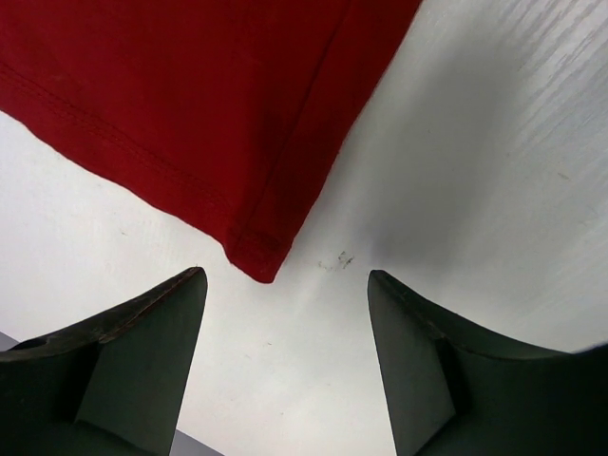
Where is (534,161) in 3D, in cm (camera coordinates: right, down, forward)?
(7.1, -2.2, 11.2)

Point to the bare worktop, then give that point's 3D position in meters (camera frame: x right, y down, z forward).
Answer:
(456, 190), at (0.053, -0.015, 0.125)

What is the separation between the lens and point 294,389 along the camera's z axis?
23.5cm

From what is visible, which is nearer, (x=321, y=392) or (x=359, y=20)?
(x=359, y=20)

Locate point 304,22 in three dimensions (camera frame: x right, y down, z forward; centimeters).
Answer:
(0.1, -6.2, 10.8)

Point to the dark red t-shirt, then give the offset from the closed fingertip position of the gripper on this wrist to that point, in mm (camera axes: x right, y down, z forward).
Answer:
(190, 104), offset (-35, -64, -14)

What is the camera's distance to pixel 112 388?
0.255 ft

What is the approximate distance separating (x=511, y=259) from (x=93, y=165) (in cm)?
18.0

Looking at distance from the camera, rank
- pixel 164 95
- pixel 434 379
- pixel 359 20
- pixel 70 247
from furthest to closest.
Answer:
1. pixel 70 247
2. pixel 164 95
3. pixel 359 20
4. pixel 434 379

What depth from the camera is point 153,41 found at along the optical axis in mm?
124

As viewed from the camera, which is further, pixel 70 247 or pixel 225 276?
pixel 70 247

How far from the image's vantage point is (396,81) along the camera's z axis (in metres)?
0.11

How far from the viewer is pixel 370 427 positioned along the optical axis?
0.768 feet

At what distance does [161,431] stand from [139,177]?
0.348 ft

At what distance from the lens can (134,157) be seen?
15.8 centimetres

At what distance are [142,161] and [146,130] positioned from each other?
1.6 cm

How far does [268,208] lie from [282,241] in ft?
0.06

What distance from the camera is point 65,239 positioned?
0.22 m

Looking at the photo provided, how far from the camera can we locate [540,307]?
0.14m
